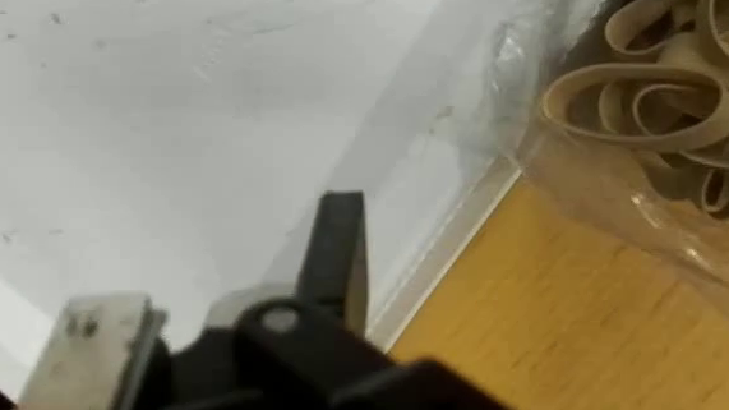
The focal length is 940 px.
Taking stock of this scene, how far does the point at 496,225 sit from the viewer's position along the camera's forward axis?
472 millimetres

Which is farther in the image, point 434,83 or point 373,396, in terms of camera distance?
point 434,83

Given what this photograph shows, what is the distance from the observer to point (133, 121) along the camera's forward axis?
1.158 ft

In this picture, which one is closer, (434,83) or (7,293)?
(434,83)

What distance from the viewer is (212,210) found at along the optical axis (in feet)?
1.153

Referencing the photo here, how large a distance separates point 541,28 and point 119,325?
19.7 cm

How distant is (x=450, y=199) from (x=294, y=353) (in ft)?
0.677

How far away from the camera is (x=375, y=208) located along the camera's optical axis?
326 mm

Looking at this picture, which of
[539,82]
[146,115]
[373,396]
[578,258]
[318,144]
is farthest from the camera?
[578,258]

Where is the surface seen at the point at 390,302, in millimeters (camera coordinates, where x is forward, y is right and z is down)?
(336, 10, 34)

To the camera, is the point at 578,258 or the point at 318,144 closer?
the point at 318,144

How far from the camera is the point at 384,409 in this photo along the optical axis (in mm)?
93

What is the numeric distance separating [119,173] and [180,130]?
0.033 meters

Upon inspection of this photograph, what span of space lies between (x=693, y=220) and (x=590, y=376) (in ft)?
0.717

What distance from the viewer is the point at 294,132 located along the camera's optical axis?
1.084 ft

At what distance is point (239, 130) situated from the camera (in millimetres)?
338

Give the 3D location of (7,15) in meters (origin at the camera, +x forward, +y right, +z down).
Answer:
(0.360, -0.132, -0.071)

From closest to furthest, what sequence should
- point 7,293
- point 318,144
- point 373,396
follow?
point 373,396
point 318,144
point 7,293

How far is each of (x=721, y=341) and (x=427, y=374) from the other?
0.391m

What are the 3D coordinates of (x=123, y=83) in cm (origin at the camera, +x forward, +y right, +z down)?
(35.0, -8.7, -4.5)

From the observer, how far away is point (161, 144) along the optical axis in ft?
1.154

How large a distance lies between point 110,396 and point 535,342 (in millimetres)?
402

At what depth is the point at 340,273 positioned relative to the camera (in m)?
0.130
